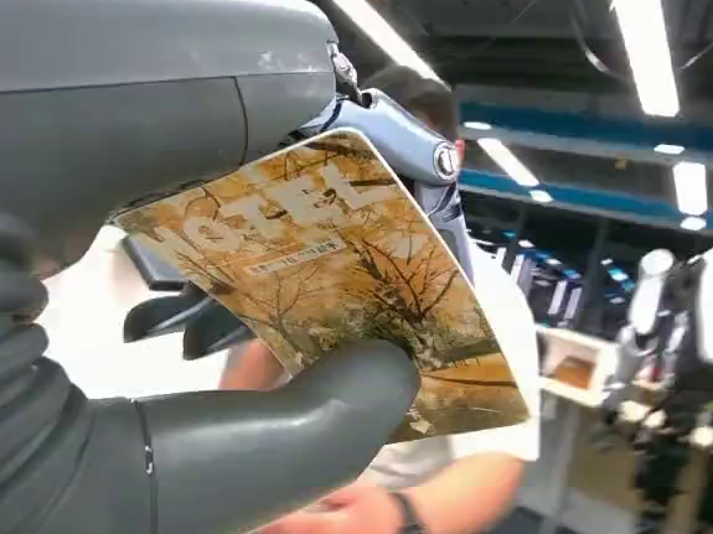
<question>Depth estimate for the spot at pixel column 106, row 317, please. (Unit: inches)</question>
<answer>21.3 inches.</answer>
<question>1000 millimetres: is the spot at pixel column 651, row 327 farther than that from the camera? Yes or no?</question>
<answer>Yes.</answer>
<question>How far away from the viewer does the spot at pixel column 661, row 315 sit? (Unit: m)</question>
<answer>1.715 metres.</answer>
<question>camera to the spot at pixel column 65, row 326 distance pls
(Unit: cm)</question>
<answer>51.6 centimetres.</answer>
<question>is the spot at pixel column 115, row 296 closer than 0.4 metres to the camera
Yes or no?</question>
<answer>No.</answer>
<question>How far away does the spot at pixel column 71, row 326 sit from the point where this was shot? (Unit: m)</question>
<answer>0.519 metres.</answer>
